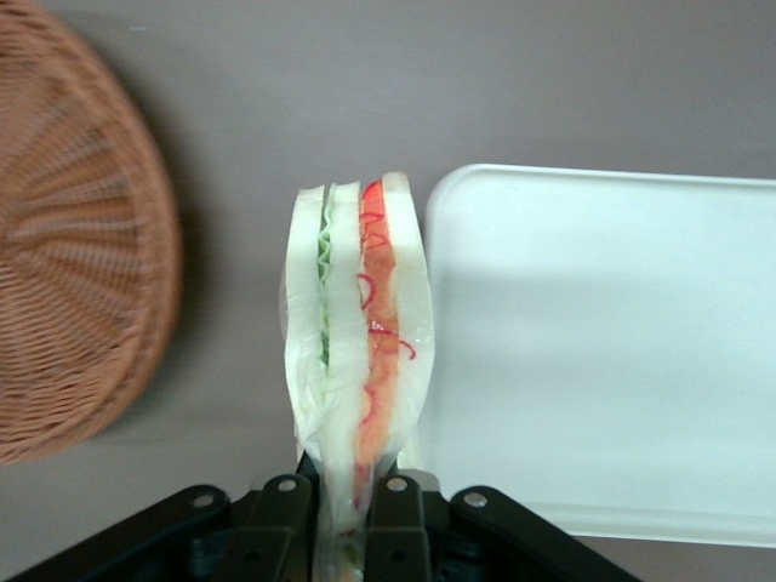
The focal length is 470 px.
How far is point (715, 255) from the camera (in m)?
0.313
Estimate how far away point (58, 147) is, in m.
0.293
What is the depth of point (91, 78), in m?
0.241
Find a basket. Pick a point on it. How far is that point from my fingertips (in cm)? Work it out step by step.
Where the fingertips would meet: at (356, 448), depth ~ 16.3 cm
Basket: at (90, 239), depth ~ 30.6 cm
Ahead = object depth - fingertip depth = 30.6 - 16.3 = 14.3 cm
Right of the fingertips ~ -18.5 cm
Down from the fingertips ~ -9.0 cm
Distance = sqrt(ahead**2 + right**2 + down**2) = sqrt(14.3**2 + (-18.5)**2 + (-9.0)**2) = 25.1 cm
